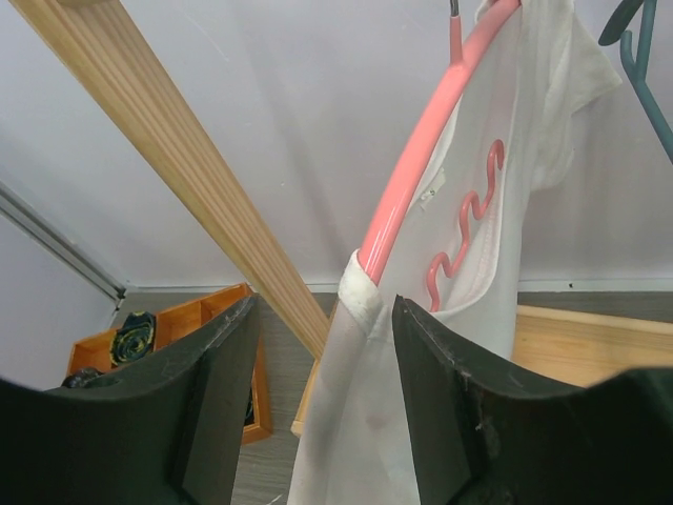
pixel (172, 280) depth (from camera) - 0.840 m
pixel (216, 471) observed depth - 0.096 m
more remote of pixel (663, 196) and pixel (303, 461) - pixel (663, 196)
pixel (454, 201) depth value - 0.236 m
